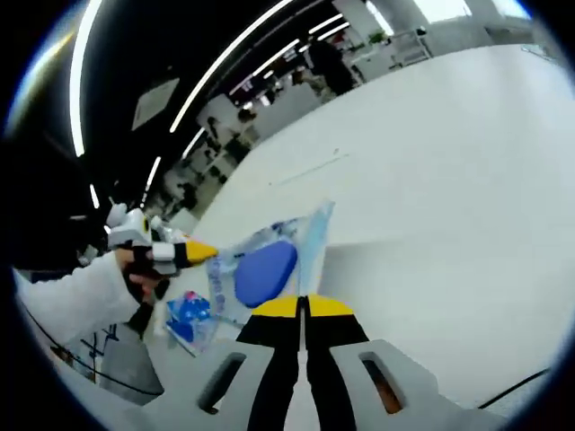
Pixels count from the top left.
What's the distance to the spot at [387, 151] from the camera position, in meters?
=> 0.270 meters
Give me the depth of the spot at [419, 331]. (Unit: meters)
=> 0.100 meters
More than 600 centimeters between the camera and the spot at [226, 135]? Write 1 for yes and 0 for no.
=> 0
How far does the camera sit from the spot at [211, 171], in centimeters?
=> 433.5 centimeters
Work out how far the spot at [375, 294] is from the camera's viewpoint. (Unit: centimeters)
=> 14.7 centimeters
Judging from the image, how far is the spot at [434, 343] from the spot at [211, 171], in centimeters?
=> 493.6 centimeters
